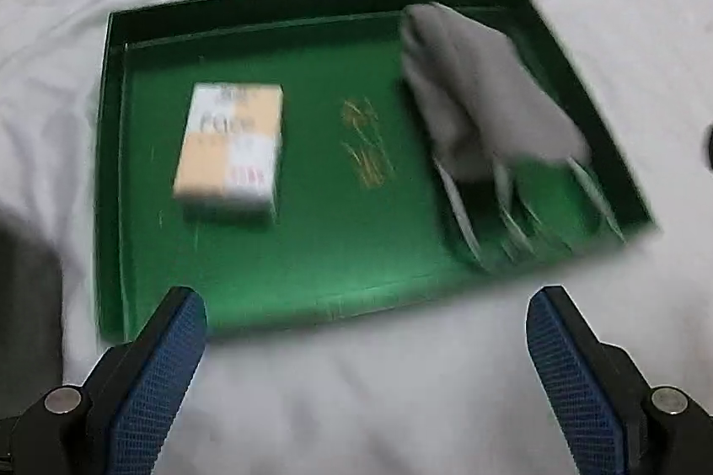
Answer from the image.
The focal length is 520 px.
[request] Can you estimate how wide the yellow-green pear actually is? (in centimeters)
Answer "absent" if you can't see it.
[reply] absent
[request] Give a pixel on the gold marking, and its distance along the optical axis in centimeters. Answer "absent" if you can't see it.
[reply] (368, 144), 29.3 centimetres
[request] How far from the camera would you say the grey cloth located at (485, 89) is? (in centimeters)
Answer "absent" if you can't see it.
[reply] Roughly 27.0 centimetres
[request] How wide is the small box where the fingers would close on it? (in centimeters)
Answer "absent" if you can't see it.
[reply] Roughly 5.0 centimetres
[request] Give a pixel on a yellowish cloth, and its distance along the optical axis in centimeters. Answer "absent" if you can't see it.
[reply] absent
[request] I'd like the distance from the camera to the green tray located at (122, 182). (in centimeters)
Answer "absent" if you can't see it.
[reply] Roughly 26.3 centimetres
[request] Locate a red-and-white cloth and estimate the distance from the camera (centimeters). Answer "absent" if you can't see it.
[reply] absent
